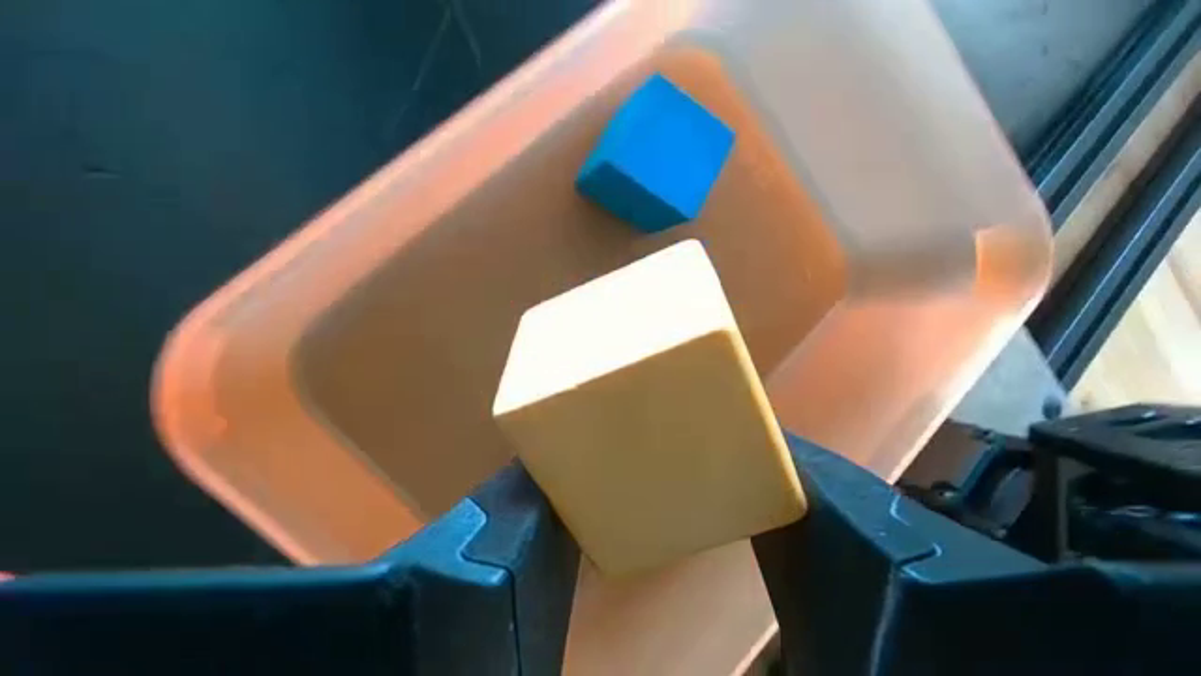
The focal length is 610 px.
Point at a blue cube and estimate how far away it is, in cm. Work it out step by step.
Location: (653, 153)
Edge pixels: (621, 219), (695, 101)
Size in pixels = sqrt((695 - 621)^2 + (219 - 101)^2) = 139 px
Actual size: about 4.0 cm
Depth = focal length * actual size / size in pixels = 610 * 4.0 / 139 = 17.6 cm
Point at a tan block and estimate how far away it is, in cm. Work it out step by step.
Location: (646, 406)
Edge pixels: (528, 469), (757, 373)
Size in pixels = sqrt((757 - 528)^2 + (469 - 373)^2) = 248 px
Actual size: about 3.0 cm
Depth = focal length * actual size / size in pixels = 610 * 3.0 / 248 = 7.4 cm
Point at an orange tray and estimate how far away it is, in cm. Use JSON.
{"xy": [224, 376], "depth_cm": 16.2}
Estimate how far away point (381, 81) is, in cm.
17.6
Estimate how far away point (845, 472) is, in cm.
8.1
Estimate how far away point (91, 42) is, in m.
0.152
